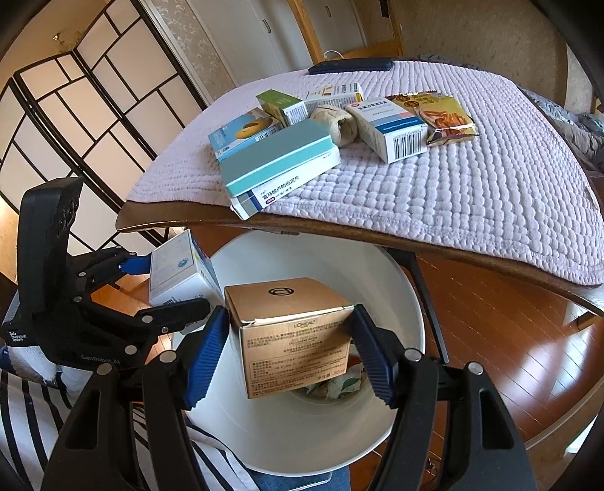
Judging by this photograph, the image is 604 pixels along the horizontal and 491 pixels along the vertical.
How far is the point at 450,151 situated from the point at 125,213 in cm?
45.1

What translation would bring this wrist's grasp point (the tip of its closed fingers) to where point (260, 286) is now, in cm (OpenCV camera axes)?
(-2.0, -1.9, 0.4)

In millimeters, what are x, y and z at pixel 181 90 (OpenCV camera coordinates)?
(-726, -1086, 1118)

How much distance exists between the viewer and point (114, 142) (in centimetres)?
117.6

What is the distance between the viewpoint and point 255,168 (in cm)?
16.9

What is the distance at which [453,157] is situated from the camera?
0.511 feet

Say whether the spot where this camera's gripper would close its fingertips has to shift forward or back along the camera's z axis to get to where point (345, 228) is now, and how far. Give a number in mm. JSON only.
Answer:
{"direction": "forward", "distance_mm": 32}

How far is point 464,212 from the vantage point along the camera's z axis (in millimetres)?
130

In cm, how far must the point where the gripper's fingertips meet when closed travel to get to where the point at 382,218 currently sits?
8.9

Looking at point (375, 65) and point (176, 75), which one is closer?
point (375, 65)

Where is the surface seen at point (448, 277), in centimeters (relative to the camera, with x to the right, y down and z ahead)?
(76.5, 9.9, 96.0)

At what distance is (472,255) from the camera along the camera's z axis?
11.8 centimetres

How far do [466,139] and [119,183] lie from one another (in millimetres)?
1868

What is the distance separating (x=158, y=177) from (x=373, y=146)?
0.33 meters

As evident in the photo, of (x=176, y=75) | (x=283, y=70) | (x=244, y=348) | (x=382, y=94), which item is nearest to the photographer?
(x=244, y=348)

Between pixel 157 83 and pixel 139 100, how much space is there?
0.20m

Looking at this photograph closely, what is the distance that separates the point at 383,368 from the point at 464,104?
32.6 cm

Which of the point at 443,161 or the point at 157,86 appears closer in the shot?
the point at 443,161

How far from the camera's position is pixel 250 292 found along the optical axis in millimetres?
126

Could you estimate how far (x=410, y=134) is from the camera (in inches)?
5.89

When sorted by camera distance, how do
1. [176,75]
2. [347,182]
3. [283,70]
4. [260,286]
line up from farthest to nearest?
[283,70]
[176,75]
[347,182]
[260,286]

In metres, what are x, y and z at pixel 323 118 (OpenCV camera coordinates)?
(0.029, -0.127, 0.186)

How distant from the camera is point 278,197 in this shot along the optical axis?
0.19 metres

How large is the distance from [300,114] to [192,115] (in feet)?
5.09

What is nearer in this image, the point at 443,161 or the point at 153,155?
the point at 443,161

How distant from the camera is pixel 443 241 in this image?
127 mm

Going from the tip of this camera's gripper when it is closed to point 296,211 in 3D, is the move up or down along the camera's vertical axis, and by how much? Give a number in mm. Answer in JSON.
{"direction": "up", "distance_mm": 71}
